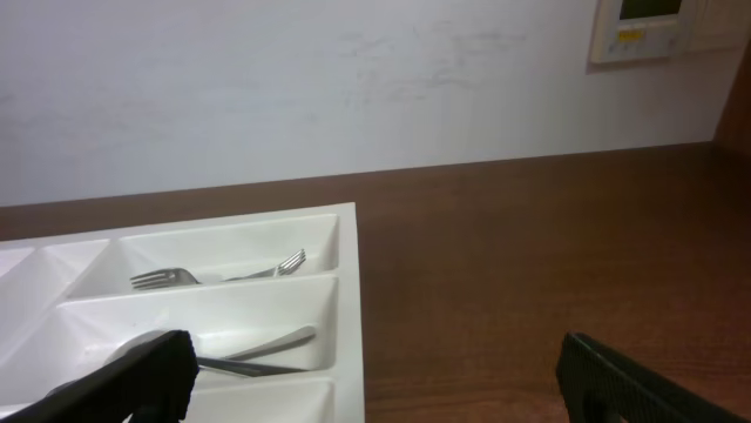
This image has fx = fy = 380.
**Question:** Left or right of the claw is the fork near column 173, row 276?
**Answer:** left

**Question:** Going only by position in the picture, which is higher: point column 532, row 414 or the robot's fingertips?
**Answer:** the robot's fingertips

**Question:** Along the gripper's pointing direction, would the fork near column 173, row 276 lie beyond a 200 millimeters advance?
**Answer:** yes

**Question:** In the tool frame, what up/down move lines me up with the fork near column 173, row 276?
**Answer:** down: 149 millimeters

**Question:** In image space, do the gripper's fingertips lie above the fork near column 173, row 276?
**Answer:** no

